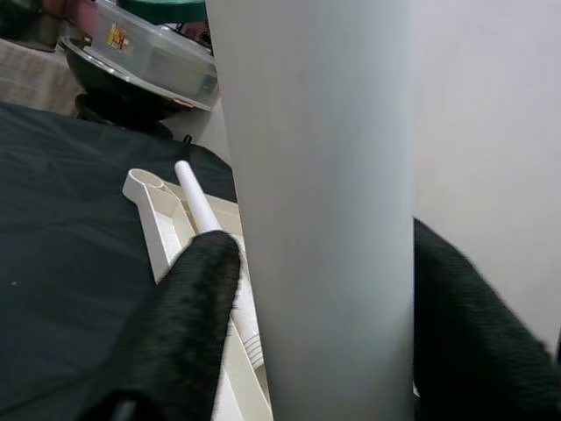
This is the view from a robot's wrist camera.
(1) Say the depth of pixel (15, 262). Give it in mm.
Solution: 304
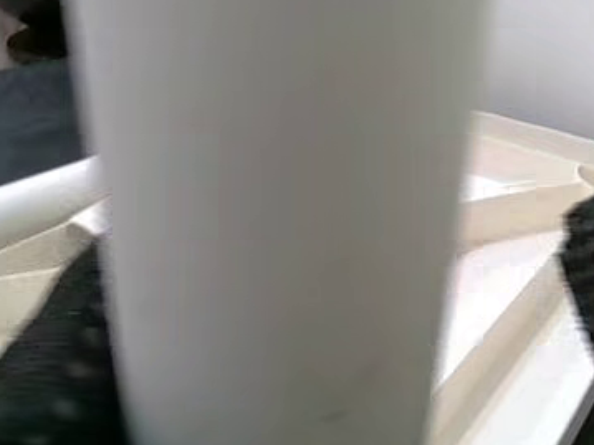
(2) Say the depth of pixel (574, 52). Give it in mm.
Solution: 519
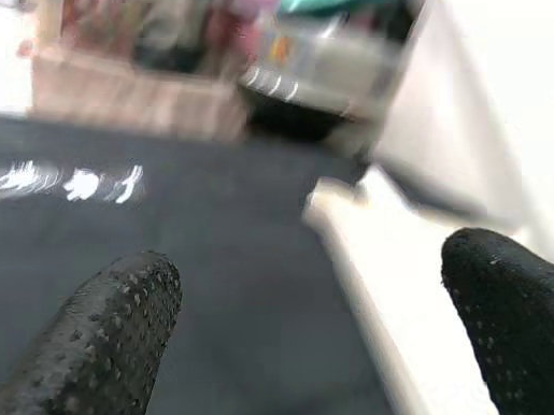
(3) Say the depth of pixel (219, 69). Give it in mm.
Solution: 1143
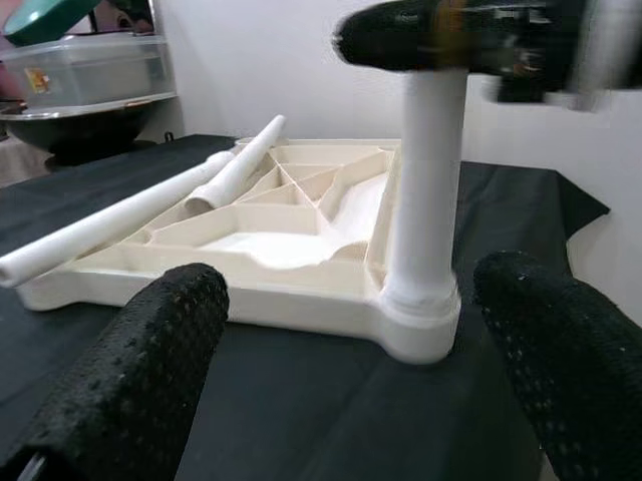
(4) Say the depth of pixel (580, 346). Give it in mm.
Solution: 66
